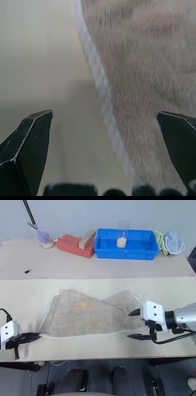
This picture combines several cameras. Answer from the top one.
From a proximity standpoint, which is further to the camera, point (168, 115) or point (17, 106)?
point (17, 106)

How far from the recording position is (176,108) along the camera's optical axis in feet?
0.408

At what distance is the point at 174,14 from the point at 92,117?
0.115 m

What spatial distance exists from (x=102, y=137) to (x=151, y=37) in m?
0.089

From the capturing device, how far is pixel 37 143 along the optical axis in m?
0.072

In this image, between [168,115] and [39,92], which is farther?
[39,92]

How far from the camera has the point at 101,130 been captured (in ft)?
0.391

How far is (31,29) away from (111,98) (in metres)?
0.089

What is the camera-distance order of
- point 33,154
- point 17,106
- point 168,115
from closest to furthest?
1. point 33,154
2. point 168,115
3. point 17,106

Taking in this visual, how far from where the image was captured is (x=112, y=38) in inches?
5.26

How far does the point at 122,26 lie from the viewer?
0.448 feet

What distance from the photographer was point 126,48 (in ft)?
0.430

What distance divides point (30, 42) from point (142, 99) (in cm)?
10.1

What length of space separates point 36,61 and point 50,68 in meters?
0.013

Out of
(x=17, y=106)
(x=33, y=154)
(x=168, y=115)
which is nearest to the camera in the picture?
(x=33, y=154)

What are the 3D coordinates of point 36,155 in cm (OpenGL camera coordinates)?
(-2.7, -2.6, -7.1)

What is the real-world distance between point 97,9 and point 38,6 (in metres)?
0.053

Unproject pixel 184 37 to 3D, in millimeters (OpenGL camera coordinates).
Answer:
(74, 51, -138)

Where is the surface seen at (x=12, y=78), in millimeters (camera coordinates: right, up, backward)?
(-66, 15, -121)

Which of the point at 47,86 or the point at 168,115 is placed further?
the point at 47,86

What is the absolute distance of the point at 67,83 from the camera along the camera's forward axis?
12.6 cm

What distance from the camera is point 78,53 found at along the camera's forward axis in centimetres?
13.2

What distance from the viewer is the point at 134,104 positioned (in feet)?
0.400
